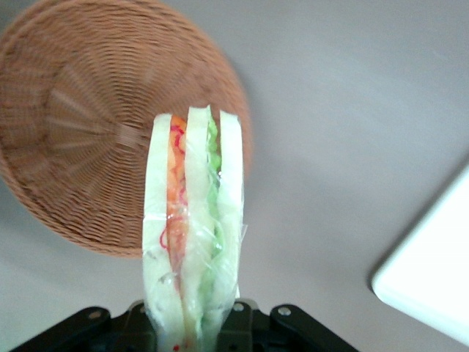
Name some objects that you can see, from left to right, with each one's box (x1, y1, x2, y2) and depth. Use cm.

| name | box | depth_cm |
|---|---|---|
| brown wicker basket | [0, 0, 251, 257] | 32.5 |
| white rectangular object | [372, 166, 469, 346] | 39.8 |

